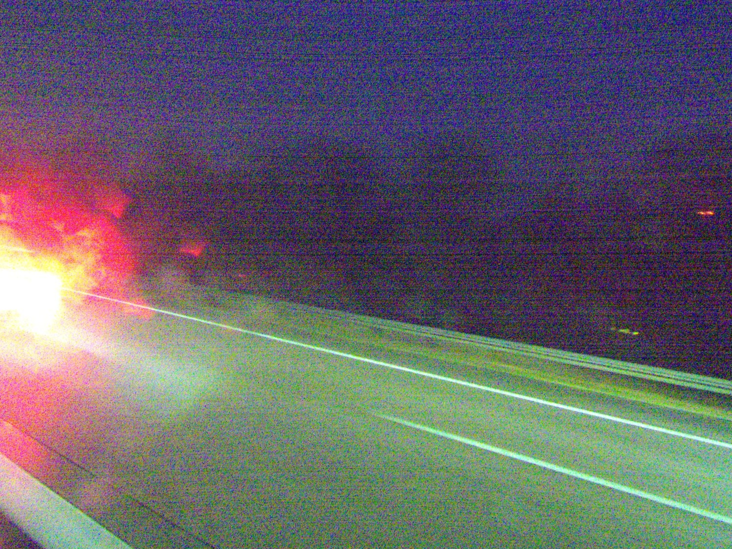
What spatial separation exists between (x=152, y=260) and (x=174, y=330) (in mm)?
22425

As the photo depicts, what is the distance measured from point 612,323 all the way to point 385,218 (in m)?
10.3

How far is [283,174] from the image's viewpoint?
2448cm

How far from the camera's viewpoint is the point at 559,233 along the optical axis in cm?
2141

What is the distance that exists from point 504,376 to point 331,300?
1267cm

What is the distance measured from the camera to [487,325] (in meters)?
18.4

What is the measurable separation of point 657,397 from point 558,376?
2.06 m

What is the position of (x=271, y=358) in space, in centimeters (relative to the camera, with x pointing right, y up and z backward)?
(-183, -158, -875)

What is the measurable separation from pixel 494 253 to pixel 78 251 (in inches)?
1315

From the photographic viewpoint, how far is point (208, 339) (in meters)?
9.87

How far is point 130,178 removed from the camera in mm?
29054

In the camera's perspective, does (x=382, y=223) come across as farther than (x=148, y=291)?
Yes

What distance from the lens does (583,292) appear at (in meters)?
18.1

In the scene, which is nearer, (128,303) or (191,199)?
(128,303)

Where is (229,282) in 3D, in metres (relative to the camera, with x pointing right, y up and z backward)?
(-7.84, -0.44, -25.99)

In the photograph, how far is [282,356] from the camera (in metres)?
9.20

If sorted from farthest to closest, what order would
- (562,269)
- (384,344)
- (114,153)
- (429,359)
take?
(114,153) → (562,269) → (384,344) → (429,359)

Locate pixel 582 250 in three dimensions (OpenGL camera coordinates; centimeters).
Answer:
(855, 92, -1791)

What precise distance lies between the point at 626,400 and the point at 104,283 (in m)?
22.0

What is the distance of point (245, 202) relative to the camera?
27.7 meters

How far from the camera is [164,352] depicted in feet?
25.1

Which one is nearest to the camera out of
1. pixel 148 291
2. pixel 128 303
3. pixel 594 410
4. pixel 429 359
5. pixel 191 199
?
pixel 594 410
